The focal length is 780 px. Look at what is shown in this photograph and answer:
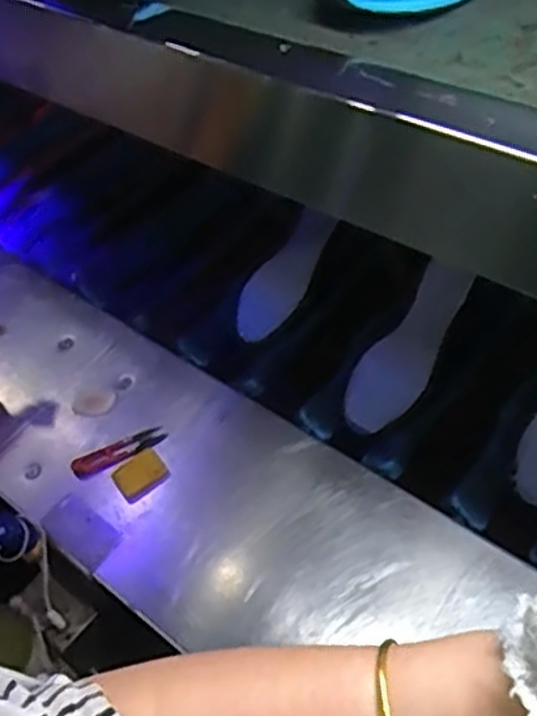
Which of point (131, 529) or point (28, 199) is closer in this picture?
point (131, 529)

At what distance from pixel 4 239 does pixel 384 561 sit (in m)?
0.850

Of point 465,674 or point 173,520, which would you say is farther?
point 173,520

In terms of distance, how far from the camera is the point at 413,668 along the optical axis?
1.058 feet

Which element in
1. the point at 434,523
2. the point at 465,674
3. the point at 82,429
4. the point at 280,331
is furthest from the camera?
the point at 280,331

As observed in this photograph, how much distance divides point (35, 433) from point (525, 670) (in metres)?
0.720

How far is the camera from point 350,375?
894 mm

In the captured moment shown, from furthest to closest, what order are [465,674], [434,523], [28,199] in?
[28,199]
[434,523]
[465,674]

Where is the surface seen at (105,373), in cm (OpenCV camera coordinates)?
(-19.5, 1.8, 93.2)

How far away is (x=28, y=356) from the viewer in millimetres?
986

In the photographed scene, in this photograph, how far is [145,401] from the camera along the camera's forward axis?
0.898m

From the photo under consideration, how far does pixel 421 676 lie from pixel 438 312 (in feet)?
1.947

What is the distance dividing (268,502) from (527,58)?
0.490m

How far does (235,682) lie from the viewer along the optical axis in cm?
33.4

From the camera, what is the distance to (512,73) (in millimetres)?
441

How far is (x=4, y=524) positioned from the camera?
0.725 metres

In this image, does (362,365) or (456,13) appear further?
(362,365)

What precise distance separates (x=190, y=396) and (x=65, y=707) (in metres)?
0.581

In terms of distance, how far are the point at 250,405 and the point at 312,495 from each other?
0.138 m

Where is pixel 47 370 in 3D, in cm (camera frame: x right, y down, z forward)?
(-27.2, 1.5, 96.6)

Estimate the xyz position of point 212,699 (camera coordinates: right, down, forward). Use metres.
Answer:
(-0.023, 0.141, 0.328)

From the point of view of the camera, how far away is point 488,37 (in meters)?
0.472

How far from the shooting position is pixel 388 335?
0.886 metres
